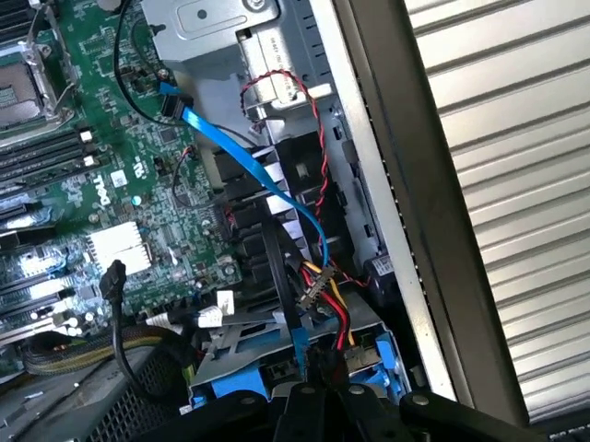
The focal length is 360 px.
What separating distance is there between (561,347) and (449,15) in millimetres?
352

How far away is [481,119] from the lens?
1.156 ft

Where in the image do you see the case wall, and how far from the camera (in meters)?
(387, 184), 0.179 meters

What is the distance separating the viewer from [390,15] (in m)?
0.176

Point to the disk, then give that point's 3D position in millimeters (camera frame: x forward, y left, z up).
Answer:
(244, 343), at (241, 33, -78)

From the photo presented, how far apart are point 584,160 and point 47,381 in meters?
0.530

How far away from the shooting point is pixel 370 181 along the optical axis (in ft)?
0.585

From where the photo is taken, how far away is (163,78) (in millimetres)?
300

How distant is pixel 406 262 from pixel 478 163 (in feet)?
0.756

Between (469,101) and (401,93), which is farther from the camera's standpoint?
(469,101)

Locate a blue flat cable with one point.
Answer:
[249, 166]

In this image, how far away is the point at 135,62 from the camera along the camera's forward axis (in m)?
0.313

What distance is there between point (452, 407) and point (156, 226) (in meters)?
0.285

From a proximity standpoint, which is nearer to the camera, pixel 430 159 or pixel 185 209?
pixel 430 159

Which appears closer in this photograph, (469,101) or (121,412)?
(121,412)

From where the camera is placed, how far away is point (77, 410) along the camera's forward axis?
219mm

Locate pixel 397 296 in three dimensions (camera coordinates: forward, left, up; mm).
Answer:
(202, -58, -40)

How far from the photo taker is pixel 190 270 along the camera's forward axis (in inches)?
12.90

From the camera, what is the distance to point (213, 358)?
8.82 inches

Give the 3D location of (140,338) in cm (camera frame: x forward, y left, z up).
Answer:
(25.3, 10.8, -8.0)
